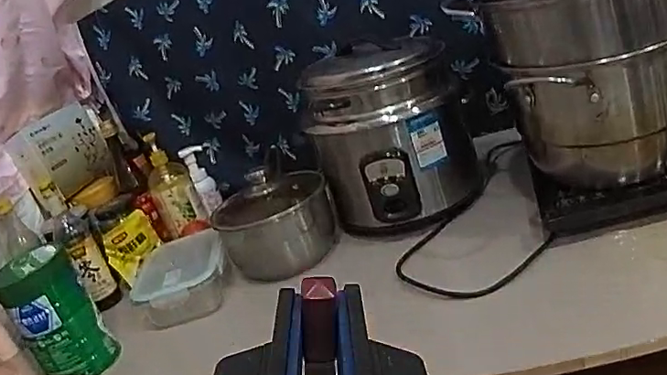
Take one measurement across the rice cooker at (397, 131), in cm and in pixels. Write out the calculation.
True span ≈ 22.3 cm
Endpoints: (316, 152), (462, 116)
Apparent span = √((462 − 316)² + (152 − 116)²) = 150 px
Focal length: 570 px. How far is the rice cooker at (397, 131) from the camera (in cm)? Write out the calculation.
Distance = focal length × true span ÷ apparent span = 570 × 22.3 ÷ 150 = 84.7 cm
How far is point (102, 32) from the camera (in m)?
1.145
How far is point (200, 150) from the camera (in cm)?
116.5
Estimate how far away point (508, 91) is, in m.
0.721
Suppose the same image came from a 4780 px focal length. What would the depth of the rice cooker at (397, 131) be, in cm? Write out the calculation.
Distance = focal length × true span ÷ apparent span = 4780 × 22.3 ÷ 150 = 710.6 cm
